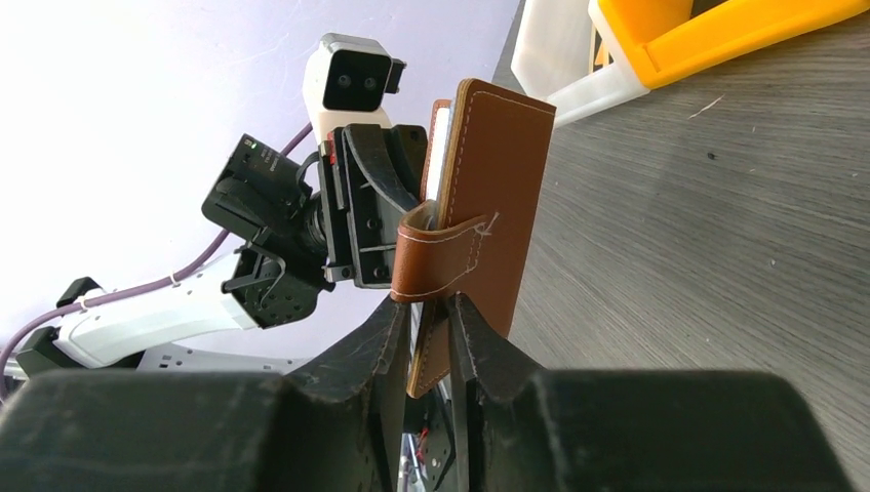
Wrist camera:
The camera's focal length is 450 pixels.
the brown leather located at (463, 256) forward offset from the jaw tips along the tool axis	0.6 cm
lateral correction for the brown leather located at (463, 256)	Right
